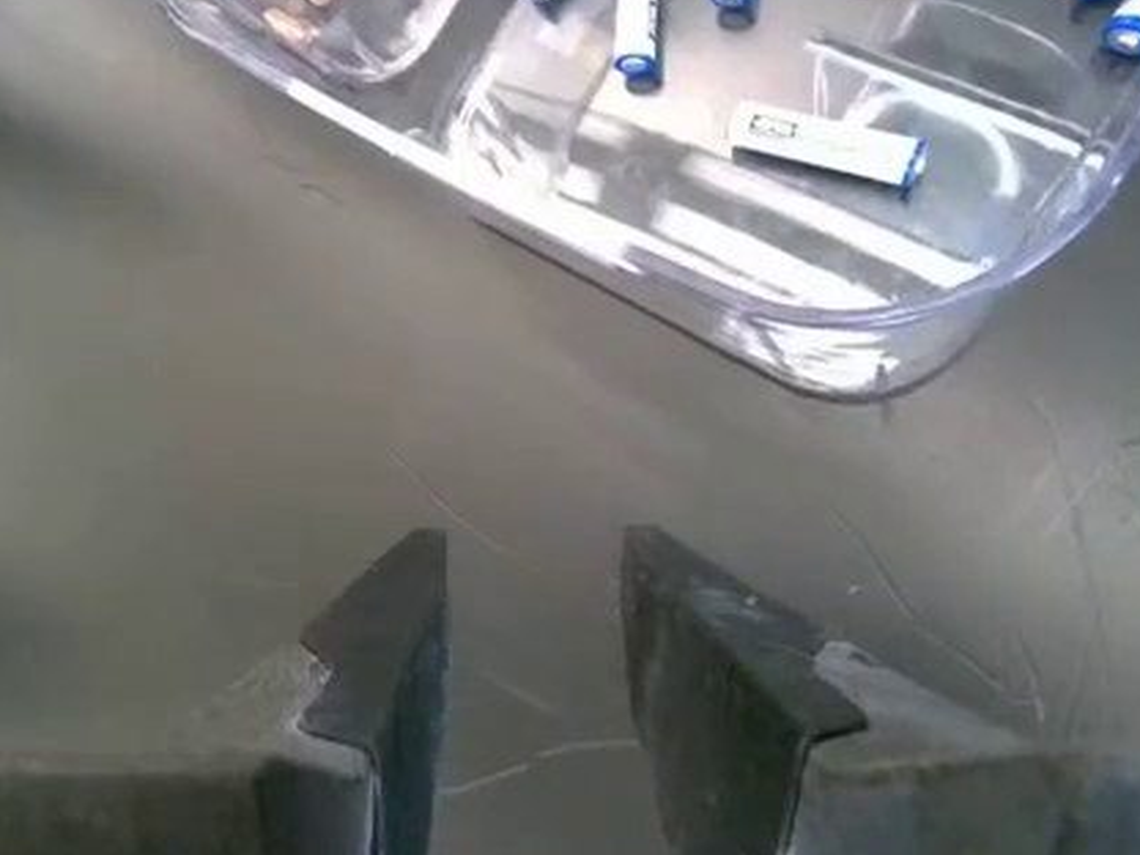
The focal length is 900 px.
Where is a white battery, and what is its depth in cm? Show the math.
Location: (878, 154)
Opposite edges: (730, 123), (925, 166)
Size in the image = √((925 - 730)² + (166 - 123)²) = 200 px
Physical size ≈ 4.5 cm
Depth = focal length · physical size / size in the image = 900 · 4.5 / 200 = 20.2 cm
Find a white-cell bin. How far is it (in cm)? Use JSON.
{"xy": [834, 275], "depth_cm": 20.8}
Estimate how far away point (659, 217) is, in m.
0.229
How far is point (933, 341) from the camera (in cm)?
19.7
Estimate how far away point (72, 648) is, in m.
0.294
